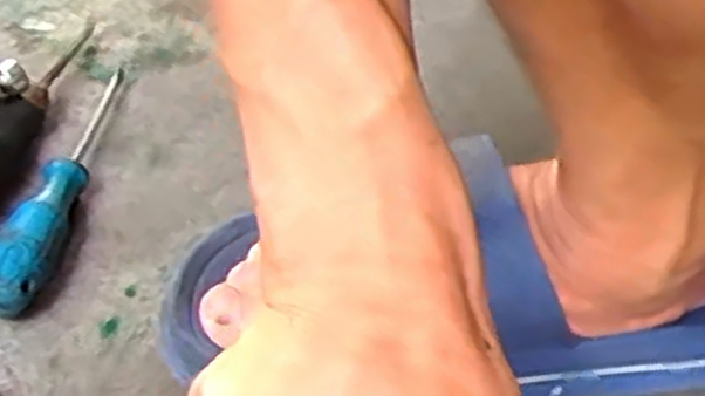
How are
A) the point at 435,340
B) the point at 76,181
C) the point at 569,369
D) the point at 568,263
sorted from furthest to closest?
the point at 76,181, the point at 569,369, the point at 568,263, the point at 435,340

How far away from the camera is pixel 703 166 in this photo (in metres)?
0.334

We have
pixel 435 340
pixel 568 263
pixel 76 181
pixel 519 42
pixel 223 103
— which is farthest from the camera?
pixel 223 103

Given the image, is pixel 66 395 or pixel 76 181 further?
pixel 76 181

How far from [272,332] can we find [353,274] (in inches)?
1.05

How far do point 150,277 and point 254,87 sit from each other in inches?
7.65

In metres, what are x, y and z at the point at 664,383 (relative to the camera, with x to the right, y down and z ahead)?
(0.136, 0.081, 0.404)

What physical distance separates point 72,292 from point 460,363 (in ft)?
0.782

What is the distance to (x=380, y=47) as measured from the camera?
24.2cm

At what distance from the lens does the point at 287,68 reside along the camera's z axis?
24.6cm

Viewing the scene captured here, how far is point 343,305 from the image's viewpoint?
230 millimetres

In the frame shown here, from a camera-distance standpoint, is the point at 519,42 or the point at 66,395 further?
the point at 66,395

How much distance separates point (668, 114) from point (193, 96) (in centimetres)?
31.5

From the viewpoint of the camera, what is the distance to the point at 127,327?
39.9 cm

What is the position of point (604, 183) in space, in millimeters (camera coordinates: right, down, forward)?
(90, -5, 330)

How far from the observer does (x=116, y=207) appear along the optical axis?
456mm

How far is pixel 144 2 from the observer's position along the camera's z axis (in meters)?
0.612

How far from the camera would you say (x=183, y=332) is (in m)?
0.368

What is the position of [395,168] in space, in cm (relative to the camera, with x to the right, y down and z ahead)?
(1.1, -0.8, 23.7)

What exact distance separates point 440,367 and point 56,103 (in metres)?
0.351

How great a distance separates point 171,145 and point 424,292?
297mm

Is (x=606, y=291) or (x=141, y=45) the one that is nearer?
(x=606, y=291)

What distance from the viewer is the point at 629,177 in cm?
32.7
